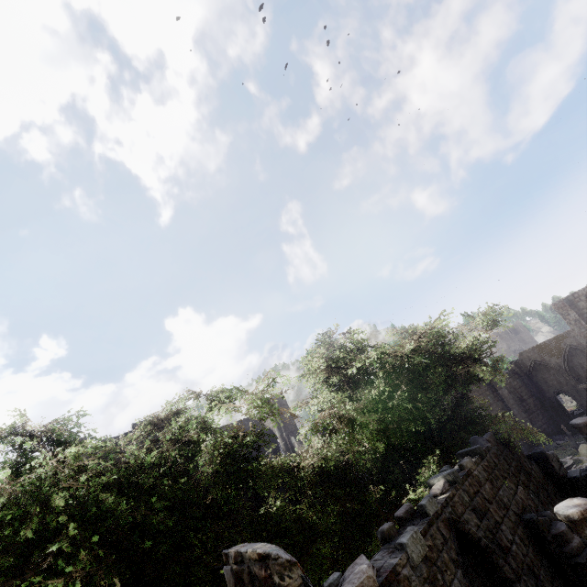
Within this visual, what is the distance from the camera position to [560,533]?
27.7 feet

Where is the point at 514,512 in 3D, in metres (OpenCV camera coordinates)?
(6.56, 6.50, 8.73)

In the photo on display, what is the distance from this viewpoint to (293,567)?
12.5ft

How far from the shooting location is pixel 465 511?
7359mm

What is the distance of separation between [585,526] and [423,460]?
5686 millimetres

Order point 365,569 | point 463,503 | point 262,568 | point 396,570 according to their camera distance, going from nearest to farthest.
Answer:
point 262,568 → point 365,569 → point 396,570 → point 463,503

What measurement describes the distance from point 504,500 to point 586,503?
14.2ft

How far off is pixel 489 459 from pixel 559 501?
15.4 ft

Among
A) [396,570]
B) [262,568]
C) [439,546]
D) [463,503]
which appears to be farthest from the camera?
[463,503]

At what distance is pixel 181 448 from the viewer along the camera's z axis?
8992 millimetres

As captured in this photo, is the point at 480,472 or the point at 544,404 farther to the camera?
the point at 544,404

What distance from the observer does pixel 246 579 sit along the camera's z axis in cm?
405

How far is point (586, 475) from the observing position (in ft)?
39.1

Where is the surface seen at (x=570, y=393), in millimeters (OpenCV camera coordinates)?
(32731, 11740, 34625)

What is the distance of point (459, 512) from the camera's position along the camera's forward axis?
283 inches

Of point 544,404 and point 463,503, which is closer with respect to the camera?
point 463,503

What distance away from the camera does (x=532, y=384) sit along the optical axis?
120 ft

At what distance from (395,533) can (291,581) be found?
12.2ft

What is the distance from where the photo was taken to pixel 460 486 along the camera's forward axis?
789 centimetres

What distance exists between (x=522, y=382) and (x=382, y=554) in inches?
1637

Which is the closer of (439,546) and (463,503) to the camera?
(439,546)

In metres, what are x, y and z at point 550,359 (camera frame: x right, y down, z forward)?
(31.53, 8.15, 35.97)

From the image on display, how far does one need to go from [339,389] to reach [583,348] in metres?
38.4
